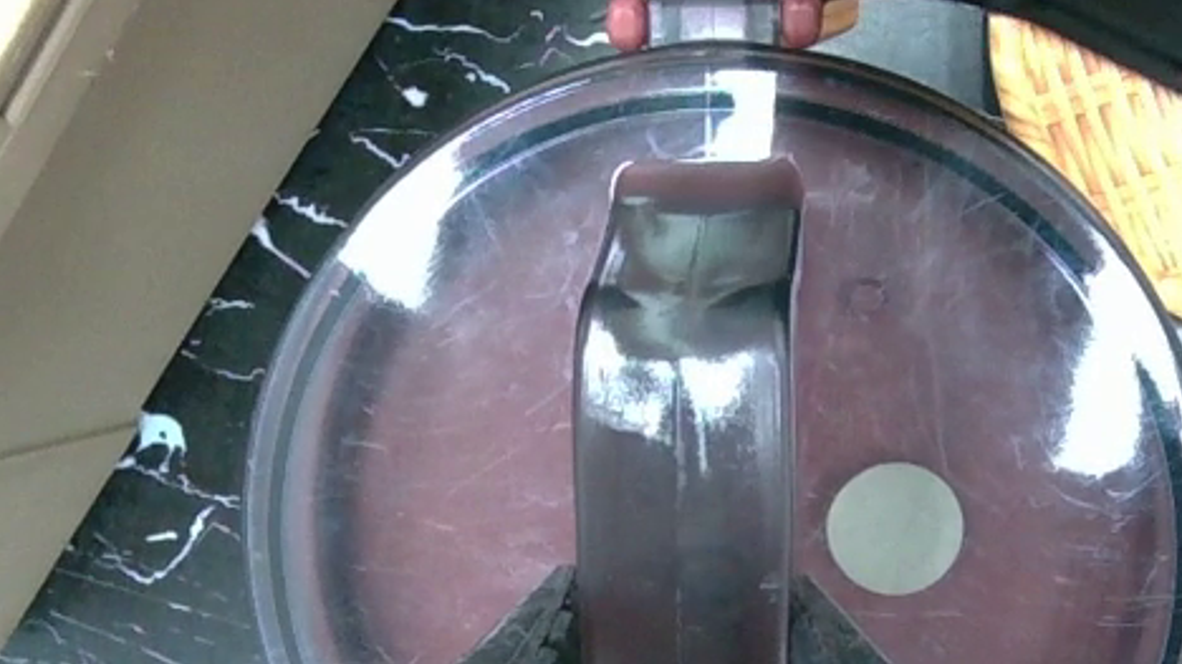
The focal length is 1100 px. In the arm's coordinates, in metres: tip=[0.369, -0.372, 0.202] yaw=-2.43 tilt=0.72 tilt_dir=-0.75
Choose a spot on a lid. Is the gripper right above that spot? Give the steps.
Lid: at (1003, 458)
Where the gripper would land: (679, 592)
Offset right in the picture ≈ 0.045 m
Offset up in the picture ≈ 0.017 m
Picture right, in the arm's axes = (cos(yaw), sin(yaw)) = (cos(-2.43), sin(-2.43)) = (-0.757, -0.653)
Picture up, in the arm's axes = (-sin(yaw), cos(yaw)) = (0.653, -0.757)
Move = offset right × picture right + offset up × picture up = 0.045 × (-0.757, -0.653) + 0.017 × (0.653, -0.757) = (-0.023, -0.042) m
New position = tip + move = (0.369, -0.372) + (-0.023, -0.042) = (0.346, -0.414) m
Distance to move = √((-0.023)² + (-0.042)²) = 0.048 m
Lined up (within 0.02 m)? 0.048 ≥ 0.02, so no
